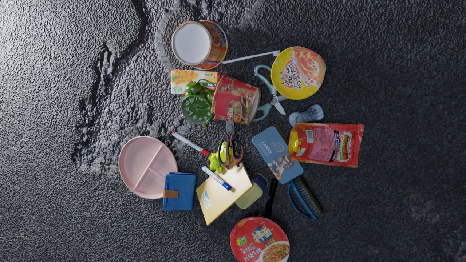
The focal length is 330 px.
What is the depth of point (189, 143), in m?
1.10
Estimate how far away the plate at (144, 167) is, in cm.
116.3
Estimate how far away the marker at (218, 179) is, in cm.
106.4
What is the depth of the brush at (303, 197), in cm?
101.6
